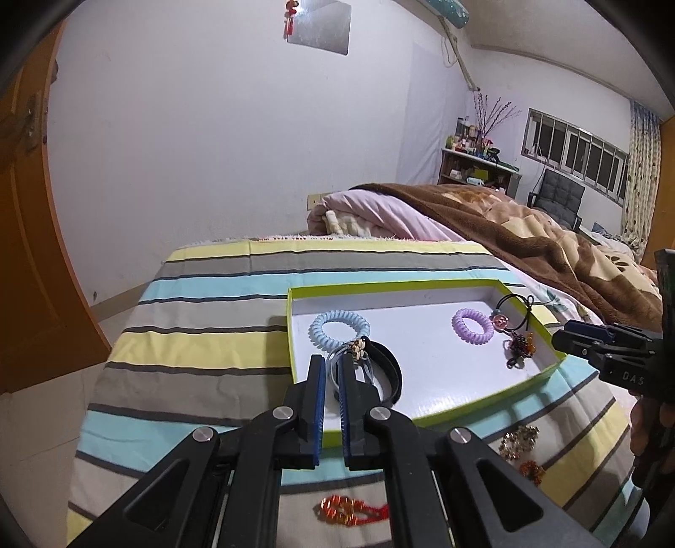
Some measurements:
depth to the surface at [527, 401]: 18.8 centimetres
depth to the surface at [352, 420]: 7.7 centimetres
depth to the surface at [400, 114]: 149.2 centimetres
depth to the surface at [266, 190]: 123.0 centimetres
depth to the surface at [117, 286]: 92.3 centimetres
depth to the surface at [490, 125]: 186.4 centimetres
